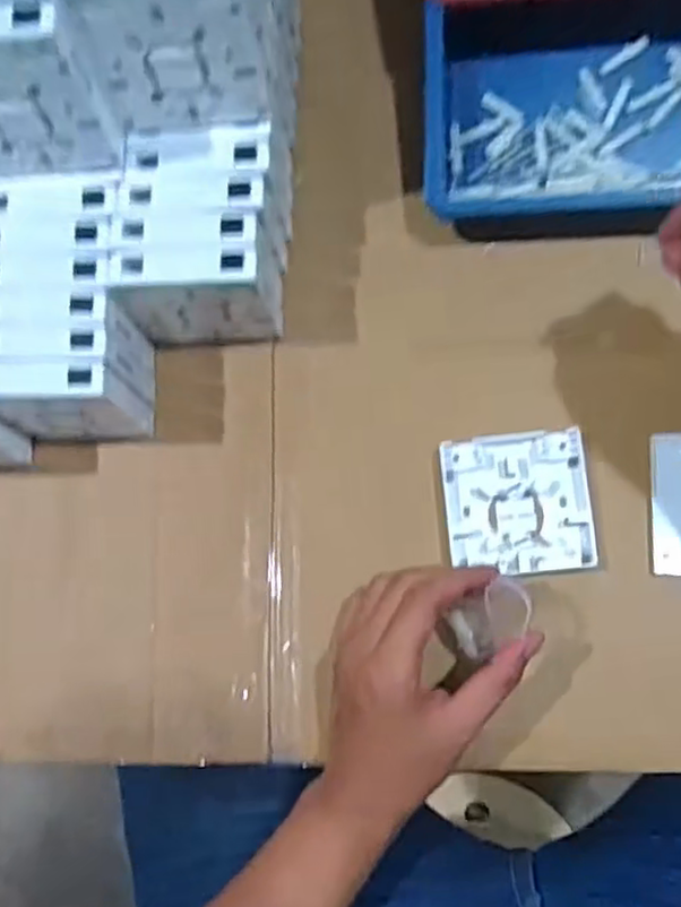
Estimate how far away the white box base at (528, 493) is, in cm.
47.6
